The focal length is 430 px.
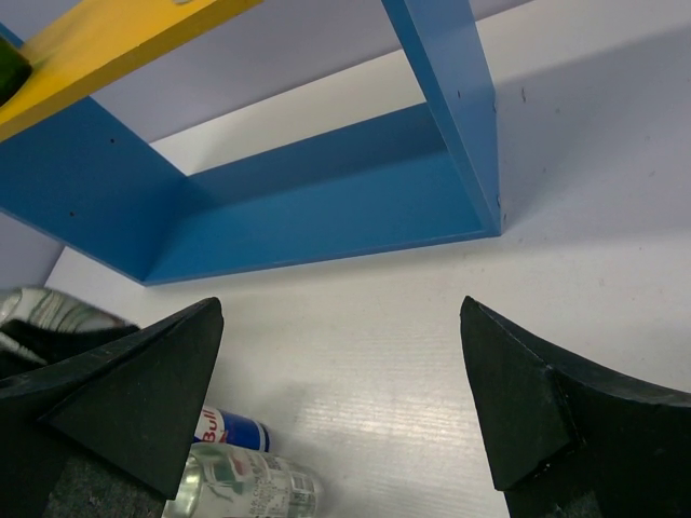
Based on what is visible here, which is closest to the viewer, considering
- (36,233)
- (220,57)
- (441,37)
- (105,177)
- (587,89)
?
(441,37)

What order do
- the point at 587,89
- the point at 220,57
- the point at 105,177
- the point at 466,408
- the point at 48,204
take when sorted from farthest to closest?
1. the point at 220,57
2. the point at 105,177
3. the point at 48,204
4. the point at 587,89
5. the point at 466,408

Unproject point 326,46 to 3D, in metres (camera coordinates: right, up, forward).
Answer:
(-0.040, 0.313, 0.629)

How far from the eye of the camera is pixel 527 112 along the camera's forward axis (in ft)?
1.453

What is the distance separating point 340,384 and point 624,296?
0.806ft

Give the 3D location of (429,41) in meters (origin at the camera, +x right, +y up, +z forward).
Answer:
(0.045, 0.128, 0.251)

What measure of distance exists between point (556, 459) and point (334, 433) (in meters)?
0.322

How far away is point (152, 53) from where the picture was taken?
0.871 feet

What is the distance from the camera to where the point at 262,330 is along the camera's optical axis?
47.1cm

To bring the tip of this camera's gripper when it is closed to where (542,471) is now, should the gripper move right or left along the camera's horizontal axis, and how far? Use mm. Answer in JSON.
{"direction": "right", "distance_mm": 43}

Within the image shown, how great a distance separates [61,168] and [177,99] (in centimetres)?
30.2

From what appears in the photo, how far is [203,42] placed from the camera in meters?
0.656

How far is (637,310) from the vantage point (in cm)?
30.7

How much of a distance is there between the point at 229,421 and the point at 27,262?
2.232ft

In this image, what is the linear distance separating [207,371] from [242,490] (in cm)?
18.8

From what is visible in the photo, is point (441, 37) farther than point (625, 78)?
No

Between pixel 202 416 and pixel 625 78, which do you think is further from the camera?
pixel 625 78

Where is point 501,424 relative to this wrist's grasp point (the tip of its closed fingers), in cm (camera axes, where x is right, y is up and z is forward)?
(4.3, -2.4, -4.3)

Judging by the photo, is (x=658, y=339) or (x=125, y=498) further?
(x=658, y=339)

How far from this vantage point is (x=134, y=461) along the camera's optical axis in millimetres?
92

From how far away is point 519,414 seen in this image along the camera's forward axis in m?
0.095

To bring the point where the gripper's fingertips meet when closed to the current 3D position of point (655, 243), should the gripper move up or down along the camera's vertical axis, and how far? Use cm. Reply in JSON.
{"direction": "up", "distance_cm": 2.9}

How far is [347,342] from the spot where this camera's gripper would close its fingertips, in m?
0.271

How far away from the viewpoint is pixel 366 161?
1.676 feet

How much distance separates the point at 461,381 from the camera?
13.47 inches

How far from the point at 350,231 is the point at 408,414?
20.5 centimetres

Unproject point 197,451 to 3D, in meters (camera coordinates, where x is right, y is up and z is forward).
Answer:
(-0.104, -0.129, 0.279)
